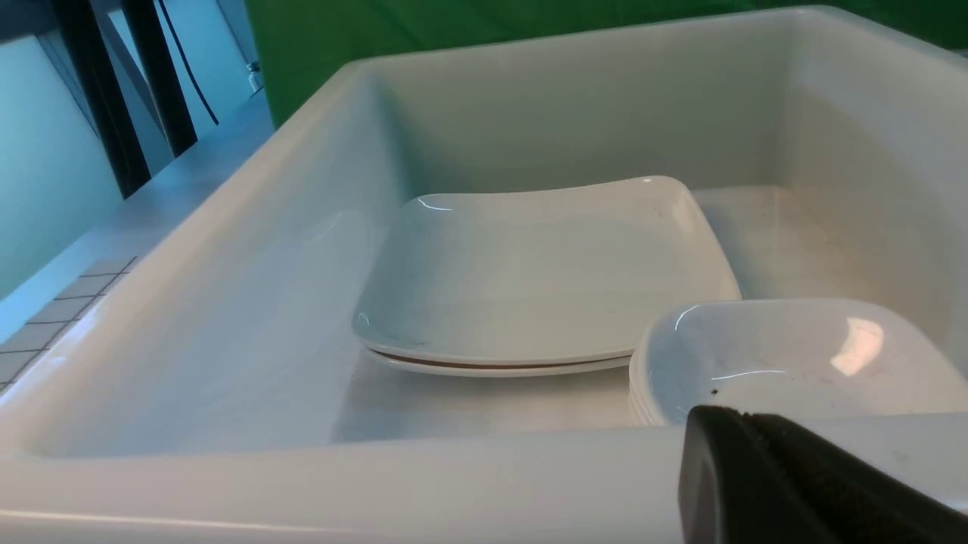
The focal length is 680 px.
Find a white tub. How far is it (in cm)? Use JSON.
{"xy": [176, 418], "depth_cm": 25.3}
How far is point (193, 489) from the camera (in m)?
0.155
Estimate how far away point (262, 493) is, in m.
0.150
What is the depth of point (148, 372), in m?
0.244
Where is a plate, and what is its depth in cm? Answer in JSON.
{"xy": [525, 278], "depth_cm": 48.5}
